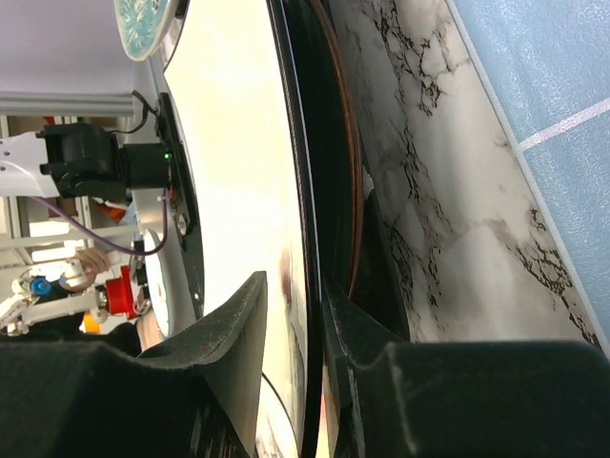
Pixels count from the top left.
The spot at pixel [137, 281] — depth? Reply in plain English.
It's roughly 98.5 cm from the lens.
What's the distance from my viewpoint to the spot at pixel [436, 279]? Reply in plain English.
Its depth is about 15.8 cm.
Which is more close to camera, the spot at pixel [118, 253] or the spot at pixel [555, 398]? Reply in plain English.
The spot at pixel [555, 398] is in front.
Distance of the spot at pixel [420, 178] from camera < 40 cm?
Yep.
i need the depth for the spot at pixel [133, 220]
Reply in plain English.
Roughly 223.9 cm from the viewpoint.
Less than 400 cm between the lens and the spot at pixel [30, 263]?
Yep.
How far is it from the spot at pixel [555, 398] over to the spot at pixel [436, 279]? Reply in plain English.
Straight line: 13.2 cm.
